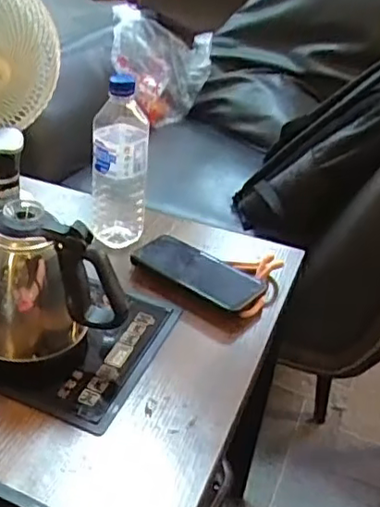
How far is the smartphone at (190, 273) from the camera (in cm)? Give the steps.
Opposite edges: (141, 246), (256, 301)
True size parallel to the image plane ≈ 16.1 cm
Apparent size = √((256 - 141)² + (301 - 246)²) = 127 px
Focal length ≈ 610 px
Distance = focal length × true size / apparent size = 610 × 16.1 / 127 = 77.3 cm
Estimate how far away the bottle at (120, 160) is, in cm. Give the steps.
Opposite edges: (122, 72), (117, 249)
True size parallel to the image plane ≈ 23.0 cm
Apparent size = √((122 - 117)² + (249 - 72)²) = 177 px
Distance = focal length × true size / apparent size = 610 × 23.0 / 177 = 79.3 cm
